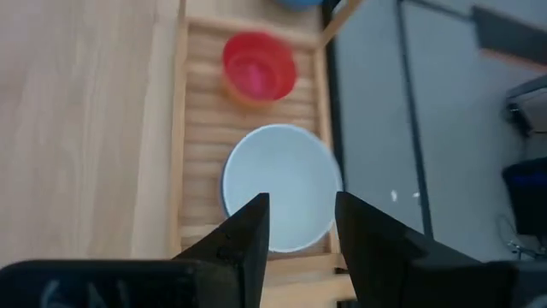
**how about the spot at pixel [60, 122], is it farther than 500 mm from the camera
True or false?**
false

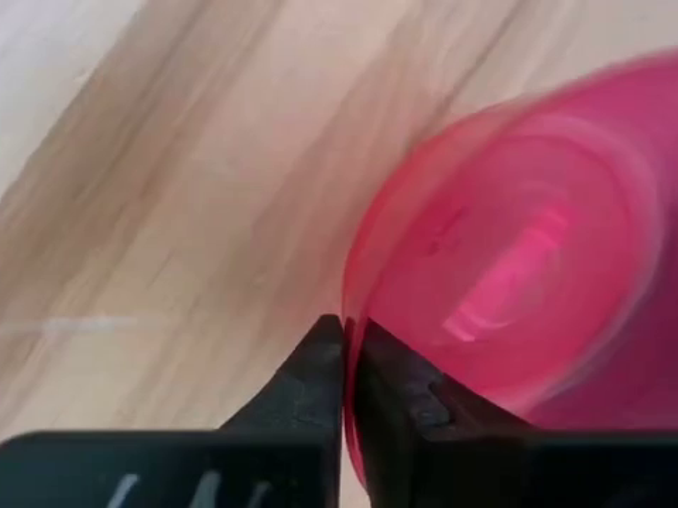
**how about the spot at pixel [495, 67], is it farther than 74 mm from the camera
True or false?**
true

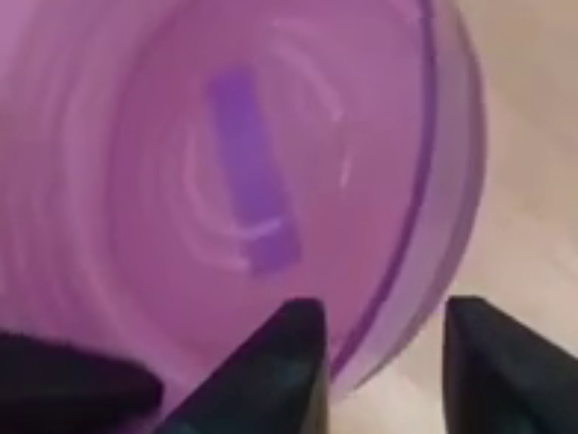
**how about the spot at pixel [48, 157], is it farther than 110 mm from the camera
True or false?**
true

